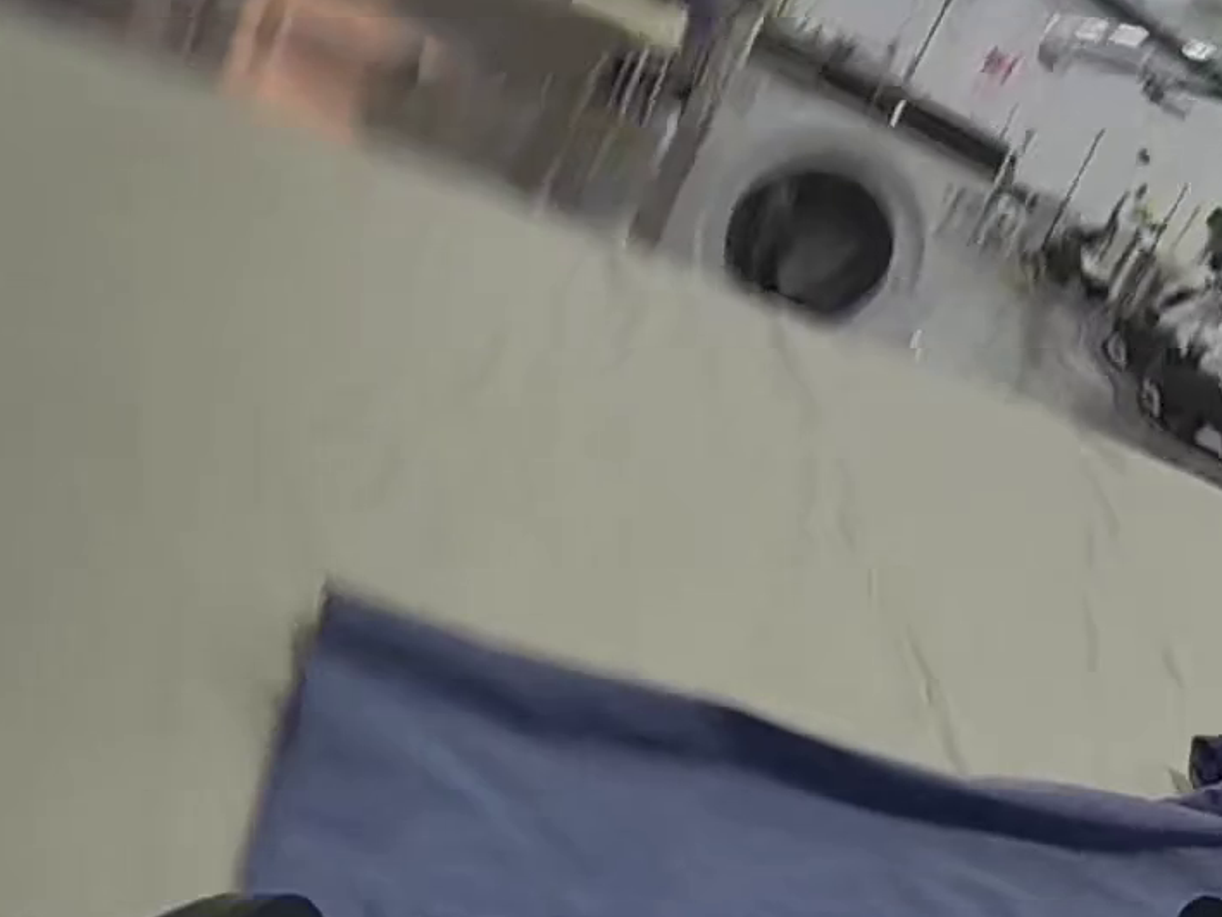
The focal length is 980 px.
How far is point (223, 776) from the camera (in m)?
0.258
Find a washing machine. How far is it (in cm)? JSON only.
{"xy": [824, 178], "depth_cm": 193.5}
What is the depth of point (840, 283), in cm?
205.5
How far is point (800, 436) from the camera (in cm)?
72.4
